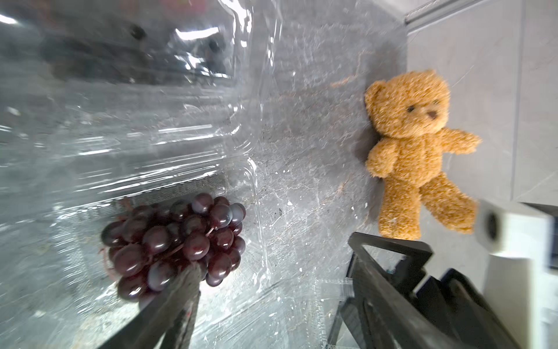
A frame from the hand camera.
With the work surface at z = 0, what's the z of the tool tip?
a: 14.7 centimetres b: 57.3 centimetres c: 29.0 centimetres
a
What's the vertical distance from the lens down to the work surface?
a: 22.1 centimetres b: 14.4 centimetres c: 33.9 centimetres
a
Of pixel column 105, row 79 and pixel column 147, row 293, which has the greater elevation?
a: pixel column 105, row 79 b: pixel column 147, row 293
b
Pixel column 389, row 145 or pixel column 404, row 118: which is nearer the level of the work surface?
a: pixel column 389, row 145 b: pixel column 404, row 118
a
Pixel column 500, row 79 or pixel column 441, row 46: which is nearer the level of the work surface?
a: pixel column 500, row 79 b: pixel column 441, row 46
b
